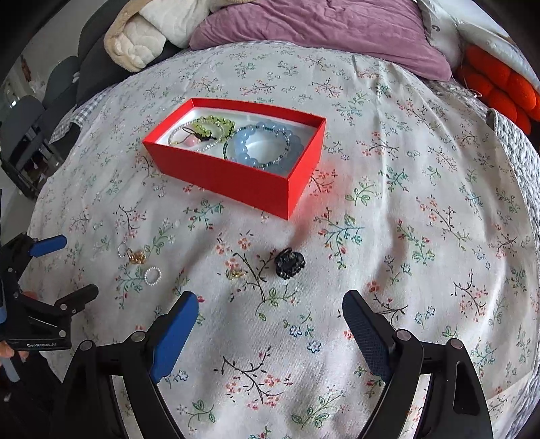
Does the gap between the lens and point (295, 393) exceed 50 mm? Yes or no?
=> Yes
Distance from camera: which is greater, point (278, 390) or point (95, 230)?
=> Point (95, 230)
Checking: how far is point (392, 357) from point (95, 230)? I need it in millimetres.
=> Approximately 318 mm
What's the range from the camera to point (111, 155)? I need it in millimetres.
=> Approximately 261 mm
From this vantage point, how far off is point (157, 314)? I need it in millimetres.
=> Approximately 156 mm
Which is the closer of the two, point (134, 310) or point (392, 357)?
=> Point (392, 357)
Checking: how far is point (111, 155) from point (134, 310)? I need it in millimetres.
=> Approximately 277 mm
